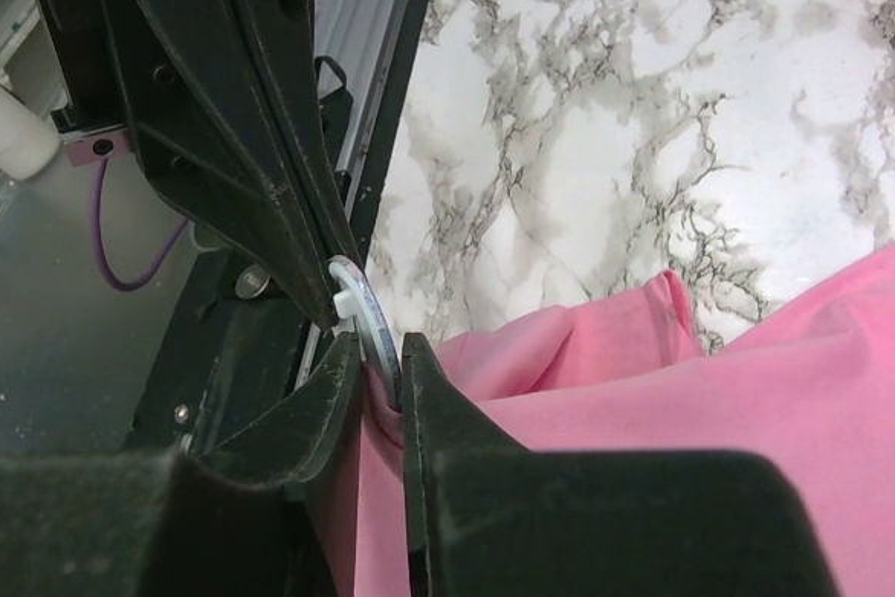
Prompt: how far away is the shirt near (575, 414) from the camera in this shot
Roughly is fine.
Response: ~0.27 m

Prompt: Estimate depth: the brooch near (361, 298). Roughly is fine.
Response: ~0.14 m

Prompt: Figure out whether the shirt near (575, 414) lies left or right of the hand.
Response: right

